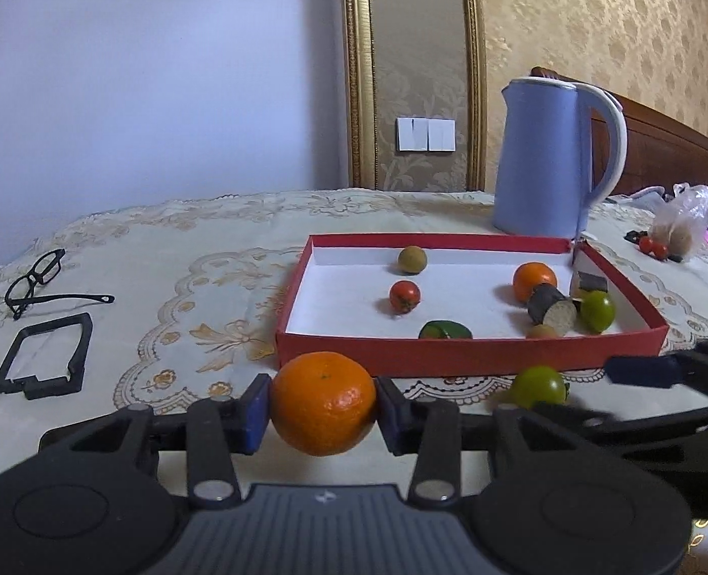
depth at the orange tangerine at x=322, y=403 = 118 mm.
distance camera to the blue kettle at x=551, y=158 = 436 mm.
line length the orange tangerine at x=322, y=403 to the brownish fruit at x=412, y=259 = 269 mm.
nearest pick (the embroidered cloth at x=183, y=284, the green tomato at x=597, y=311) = The green tomato.
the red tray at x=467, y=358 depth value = 235 mm.
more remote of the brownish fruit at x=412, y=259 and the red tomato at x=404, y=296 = The brownish fruit.
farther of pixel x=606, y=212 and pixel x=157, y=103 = Pixel x=157, y=103.
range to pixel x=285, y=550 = 47 mm.
